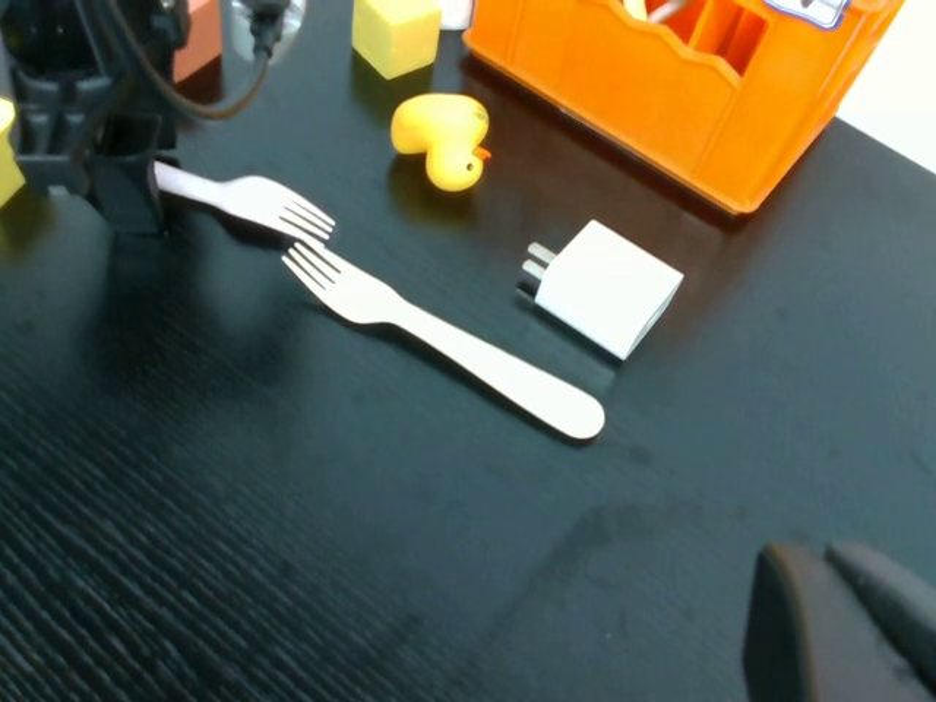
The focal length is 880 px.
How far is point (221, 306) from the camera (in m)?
0.397
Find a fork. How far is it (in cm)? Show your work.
Pixel: (348, 291)
Opposite edges: (284, 254), (599, 431)
Size in the image = sqrt((599 - 284)^2 + (431 - 254)^2) = 361 px
Physical size ≈ 16.8 cm
Depth = focal length * physical size / size in the image = 880 * 16.8 / 361 = 41.0 cm
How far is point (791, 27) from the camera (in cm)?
40.4
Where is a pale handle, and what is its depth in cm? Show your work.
Pixel: (574, 413)
Opposite edges: (399, 313), (600, 428)
Size in the image = sqrt((600 - 399)^2 + (428 - 313)^2) = 232 px
Physical size ≈ 10.5 cm
Depth = focal length * physical size / size in the image = 880 * 10.5 / 232 = 39.8 cm
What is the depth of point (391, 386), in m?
0.390
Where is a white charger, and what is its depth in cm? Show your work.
Pixel: (603, 285)
Opposite edges: (537, 243), (656, 320)
Size in the image = sqrt((656 - 537)^2 + (320 - 243)^2) = 142 px
Physical size ≈ 6.8 cm
Depth = focal length * physical size / size in the image = 880 * 6.8 / 142 = 42.1 cm
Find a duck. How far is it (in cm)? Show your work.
Pixel: (440, 125)
Opposite edges: (440, 94), (440, 189)
Size in the image = 189 - 94 = 95 px
Physical size ≈ 4.6 cm
Depth = focal length * physical size / size in the image = 880 * 4.6 / 95 = 42.6 cm
